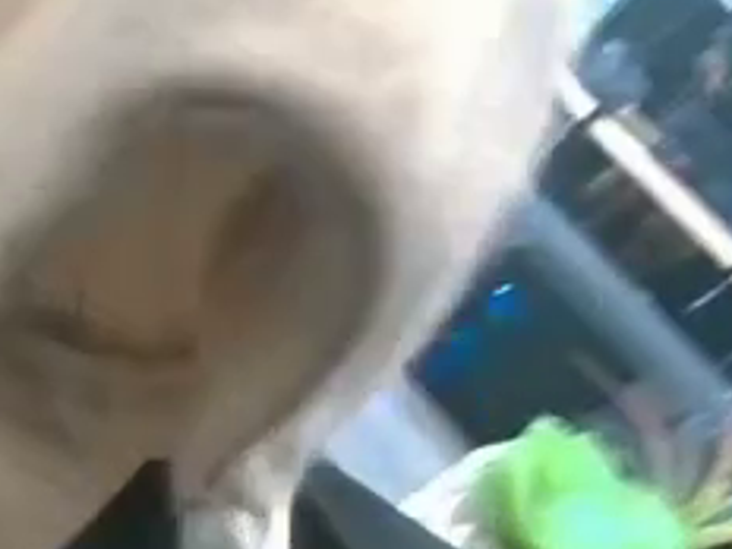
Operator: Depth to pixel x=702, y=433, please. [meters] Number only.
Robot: 3.13
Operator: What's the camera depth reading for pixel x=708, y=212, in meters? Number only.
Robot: 3.05
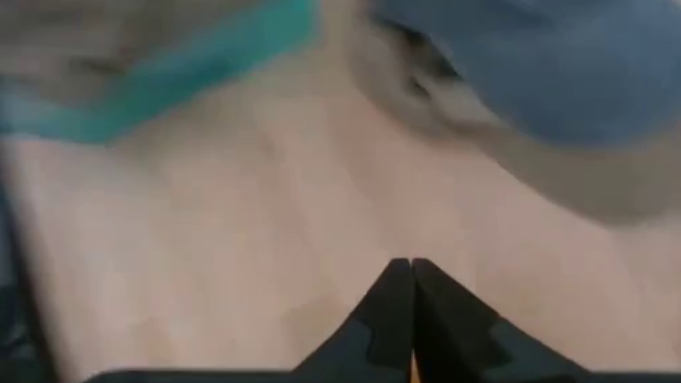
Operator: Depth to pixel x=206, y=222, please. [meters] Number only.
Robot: 0.36
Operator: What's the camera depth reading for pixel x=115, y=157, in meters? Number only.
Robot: 0.39
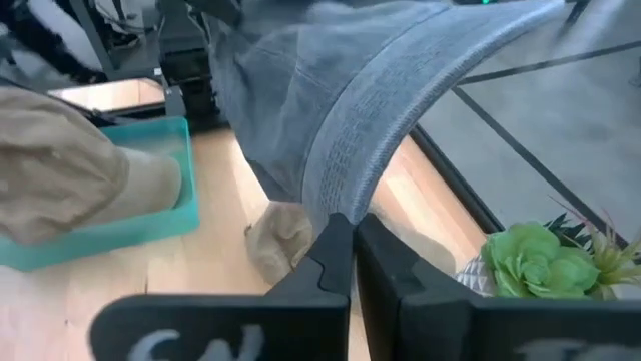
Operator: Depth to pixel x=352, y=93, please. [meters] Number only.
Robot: 0.12
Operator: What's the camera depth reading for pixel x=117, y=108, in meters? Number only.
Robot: 0.59
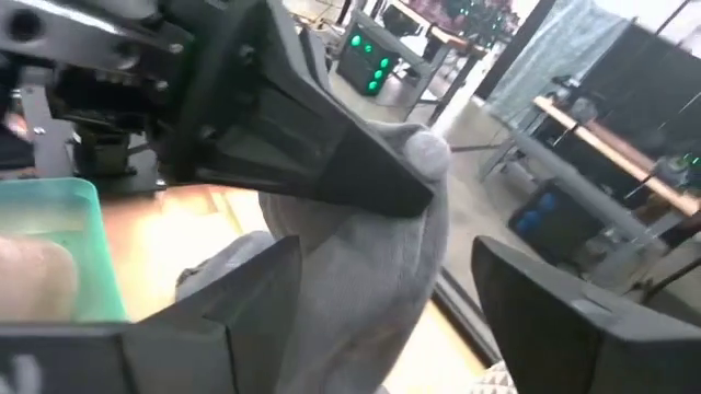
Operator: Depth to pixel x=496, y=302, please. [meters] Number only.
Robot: 0.09
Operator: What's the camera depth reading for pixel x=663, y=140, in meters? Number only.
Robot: 2.84
